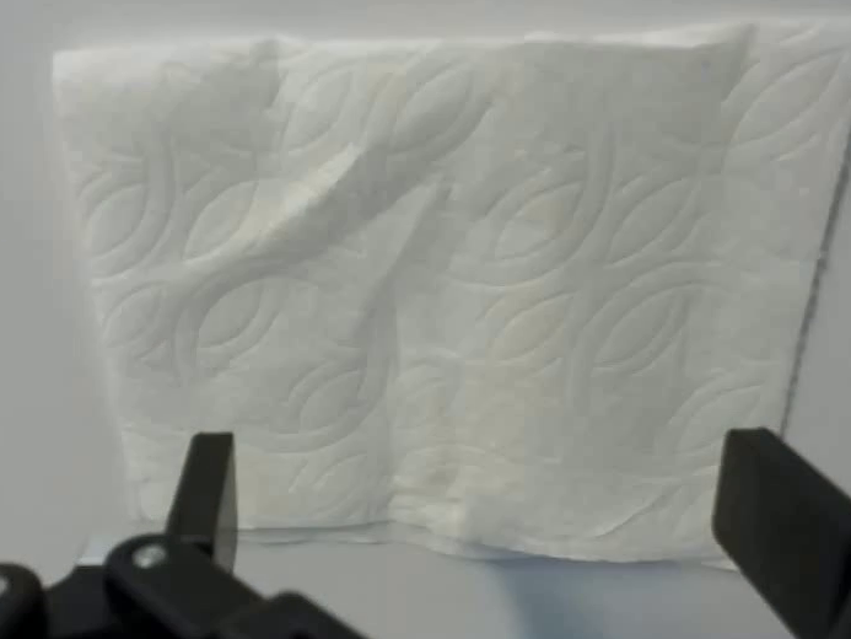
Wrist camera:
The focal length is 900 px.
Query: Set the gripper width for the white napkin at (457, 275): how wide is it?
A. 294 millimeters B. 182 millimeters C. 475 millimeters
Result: B. 182 millimeters
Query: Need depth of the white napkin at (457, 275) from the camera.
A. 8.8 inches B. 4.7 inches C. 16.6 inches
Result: A. 8.8 inches
